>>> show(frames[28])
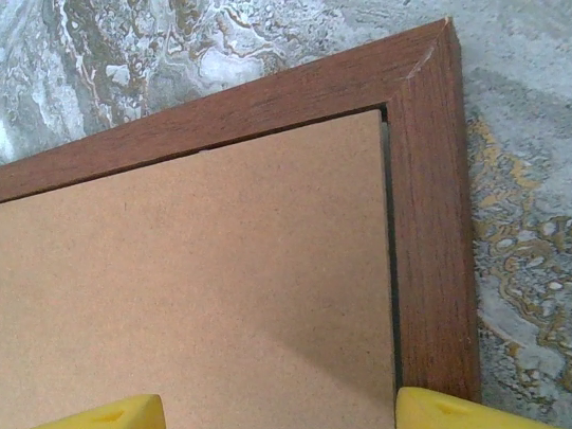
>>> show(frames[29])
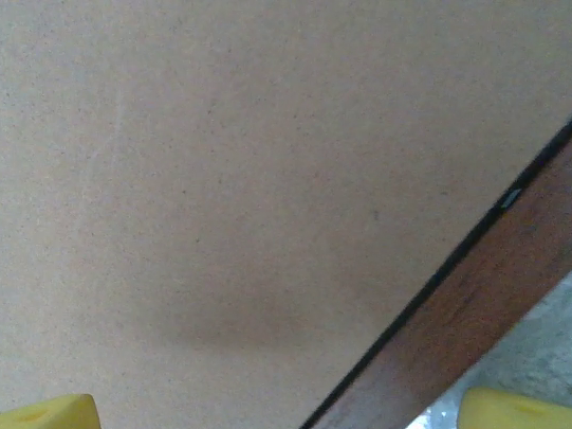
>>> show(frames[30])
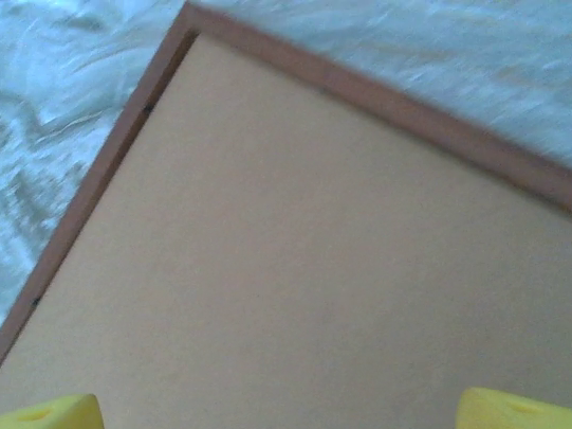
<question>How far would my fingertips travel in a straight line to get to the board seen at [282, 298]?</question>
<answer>12.5 cm.</answer>
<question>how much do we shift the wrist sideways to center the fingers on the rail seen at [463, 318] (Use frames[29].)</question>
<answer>4.2 cm to the right.</answer>
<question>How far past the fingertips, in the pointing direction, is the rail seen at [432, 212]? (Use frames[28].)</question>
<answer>2.2 cm.</answer>
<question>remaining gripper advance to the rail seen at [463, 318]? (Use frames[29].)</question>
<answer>0.9 cm.</answer>
